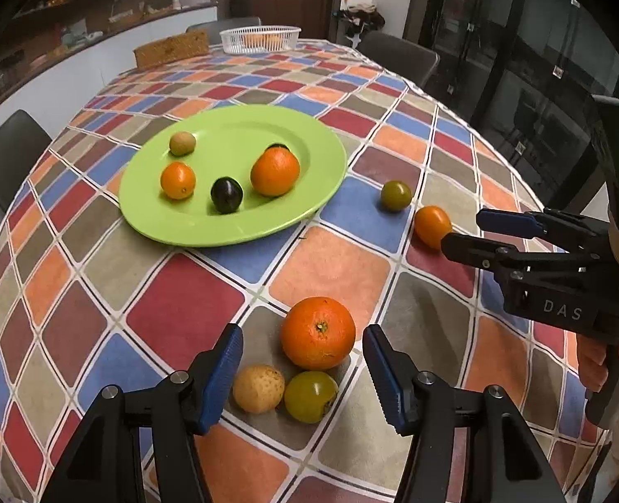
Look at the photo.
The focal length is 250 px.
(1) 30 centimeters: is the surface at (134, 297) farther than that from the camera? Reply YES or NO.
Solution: NO.
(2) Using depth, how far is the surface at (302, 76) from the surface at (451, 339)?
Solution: Close to 51.9 centimeters.
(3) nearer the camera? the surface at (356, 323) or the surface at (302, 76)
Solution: That's the surface at (356, 323).
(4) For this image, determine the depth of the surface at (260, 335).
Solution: The depth is 14.7 centimeters.
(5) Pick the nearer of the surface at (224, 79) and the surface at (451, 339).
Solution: Looks like the surface at (451, 339).
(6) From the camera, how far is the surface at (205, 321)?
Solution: It's 14.8 centimeters away.
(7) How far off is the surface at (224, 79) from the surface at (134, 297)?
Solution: I'd say 46.5 centimeters.
